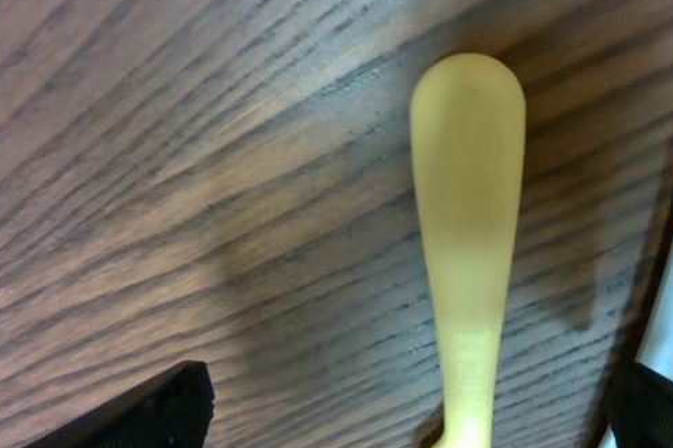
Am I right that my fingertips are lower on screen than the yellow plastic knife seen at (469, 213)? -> Yes.
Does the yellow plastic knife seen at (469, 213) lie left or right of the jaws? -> With the gripper as reference, the yellow plastic knife seen at (469, 213) sits to the right.
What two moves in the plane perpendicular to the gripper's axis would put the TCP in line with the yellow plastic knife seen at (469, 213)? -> The alignment correction needed for the yellow plastic knife seen at (469, 213) in the gripper frame is 14 millimeters to the right and 35 millimeters up.
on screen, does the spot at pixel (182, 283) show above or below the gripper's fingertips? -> In the photo, the spot at pixel (182, 283) is above the gripper's fingertips.
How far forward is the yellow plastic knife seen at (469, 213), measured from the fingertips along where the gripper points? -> Along where the gripper points, the separation between its tips and the yellow plastic knife seen at (469, 213) is 13 millimeters.
